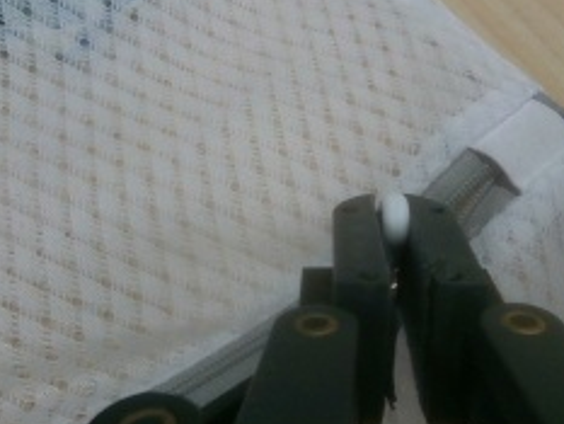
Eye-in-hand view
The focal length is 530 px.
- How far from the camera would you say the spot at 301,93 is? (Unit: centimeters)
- approximately 13.7 cm
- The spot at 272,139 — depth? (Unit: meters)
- approximately 0.133 m
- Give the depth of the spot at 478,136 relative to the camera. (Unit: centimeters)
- approximately 11.6 cm
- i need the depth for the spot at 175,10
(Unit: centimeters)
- approximately 14.5 cm
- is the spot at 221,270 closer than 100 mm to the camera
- no
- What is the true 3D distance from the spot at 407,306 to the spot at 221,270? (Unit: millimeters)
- approximately 53 mm
